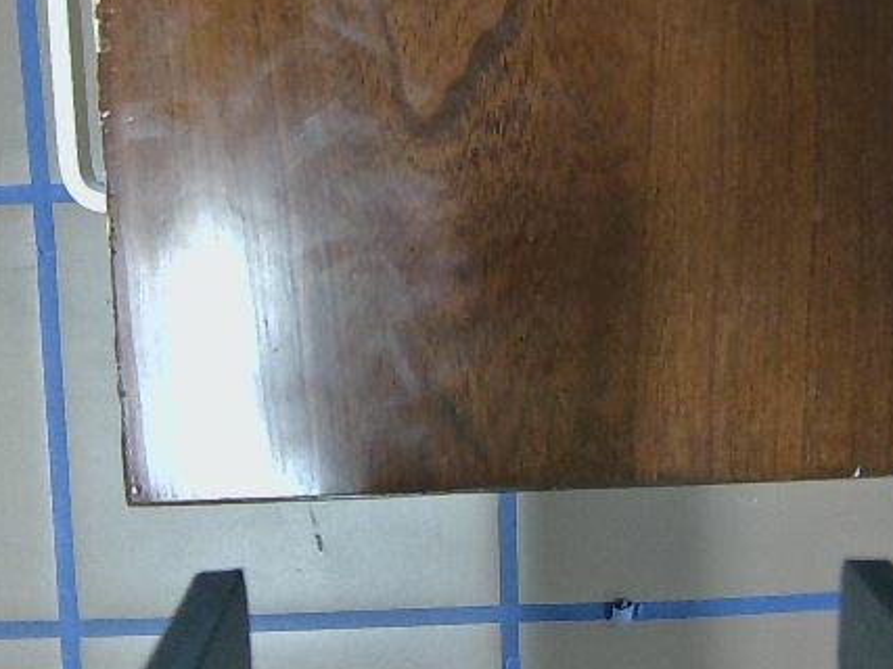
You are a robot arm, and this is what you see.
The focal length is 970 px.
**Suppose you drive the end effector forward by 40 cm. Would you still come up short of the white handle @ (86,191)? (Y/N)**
N

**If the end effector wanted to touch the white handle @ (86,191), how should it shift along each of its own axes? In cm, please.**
It's 16.0 cm to the left, 5.1 cm up and 22.3 cm forward.

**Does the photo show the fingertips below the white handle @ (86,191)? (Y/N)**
Y.

